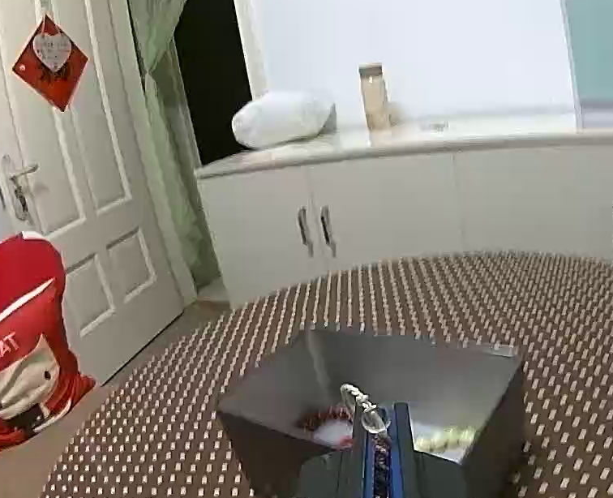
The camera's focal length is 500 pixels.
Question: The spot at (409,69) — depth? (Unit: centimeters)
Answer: 144.9 cm

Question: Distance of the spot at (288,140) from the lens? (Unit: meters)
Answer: 1.561 m

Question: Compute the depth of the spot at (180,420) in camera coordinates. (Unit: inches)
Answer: 14.4 in

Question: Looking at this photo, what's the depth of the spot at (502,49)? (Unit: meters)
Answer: 1.266 m

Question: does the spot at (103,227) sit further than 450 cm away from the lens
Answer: no

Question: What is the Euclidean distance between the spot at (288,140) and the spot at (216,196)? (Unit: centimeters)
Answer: 30.8 cm

